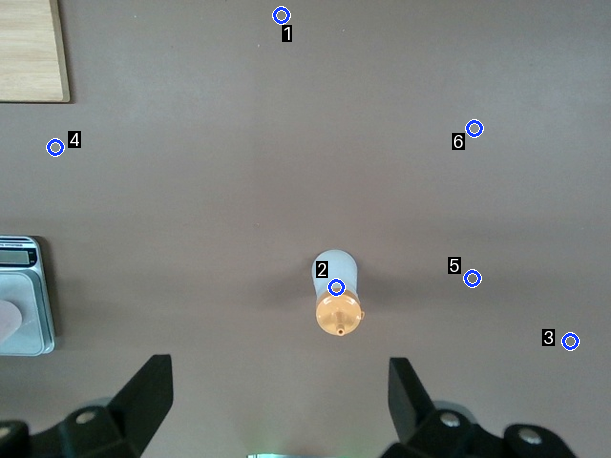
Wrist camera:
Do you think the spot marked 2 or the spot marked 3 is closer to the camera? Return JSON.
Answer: {"estimate": "spot marked 2"}
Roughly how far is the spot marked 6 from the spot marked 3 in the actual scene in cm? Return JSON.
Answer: {"estimate_cm": 38.8}
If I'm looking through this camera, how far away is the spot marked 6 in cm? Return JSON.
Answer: {"estimate_cm": 52.8}
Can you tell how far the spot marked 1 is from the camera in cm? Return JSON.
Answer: {"estimate_cm": 50.2}
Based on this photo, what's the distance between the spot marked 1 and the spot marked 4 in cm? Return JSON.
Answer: {"estimate_cm": 38.8}
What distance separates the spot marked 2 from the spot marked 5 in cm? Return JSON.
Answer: {"estimate_cm": 26.0}
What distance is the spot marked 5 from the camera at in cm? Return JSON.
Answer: {"estimate_cm": 58.2}
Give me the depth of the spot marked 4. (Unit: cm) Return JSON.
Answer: {"estimate_cm": 55.4}
